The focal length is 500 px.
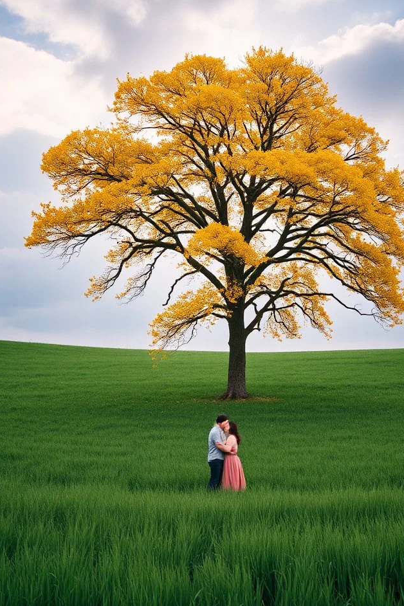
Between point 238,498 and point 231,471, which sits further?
point 231,471

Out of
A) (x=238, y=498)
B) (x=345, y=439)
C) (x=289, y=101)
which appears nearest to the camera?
(x=238, y=498)

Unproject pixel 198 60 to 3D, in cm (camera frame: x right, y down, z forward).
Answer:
(-15, -1171, 2407)

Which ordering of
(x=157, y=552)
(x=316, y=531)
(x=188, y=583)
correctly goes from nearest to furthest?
(x=188, y=583) < (x=157, y=552) < (x=316, y=531)

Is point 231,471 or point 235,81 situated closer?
point 231,471

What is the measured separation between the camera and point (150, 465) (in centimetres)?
1223

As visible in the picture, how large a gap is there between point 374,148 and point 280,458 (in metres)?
19.5

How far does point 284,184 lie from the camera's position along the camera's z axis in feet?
79.1

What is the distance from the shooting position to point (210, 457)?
33.2 feet

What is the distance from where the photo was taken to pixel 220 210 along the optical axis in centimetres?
2650

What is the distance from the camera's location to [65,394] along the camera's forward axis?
28.6 meters

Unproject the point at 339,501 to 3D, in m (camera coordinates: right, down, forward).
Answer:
(1.94, 2.79, 6.88)

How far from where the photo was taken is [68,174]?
25471mm

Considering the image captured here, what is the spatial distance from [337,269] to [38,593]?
77.4 ft

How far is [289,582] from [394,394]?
1028 inches

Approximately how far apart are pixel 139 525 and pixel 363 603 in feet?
9.49

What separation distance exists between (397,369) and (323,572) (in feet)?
120

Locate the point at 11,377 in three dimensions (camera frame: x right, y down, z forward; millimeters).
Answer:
(-13060, 5096, 34630)

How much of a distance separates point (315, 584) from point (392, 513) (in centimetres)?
326

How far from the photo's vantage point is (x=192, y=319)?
23880mm

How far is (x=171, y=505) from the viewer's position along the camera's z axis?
21.4 ft

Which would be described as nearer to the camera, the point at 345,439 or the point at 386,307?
the point at 345,439

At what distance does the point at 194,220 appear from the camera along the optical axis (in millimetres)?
26778
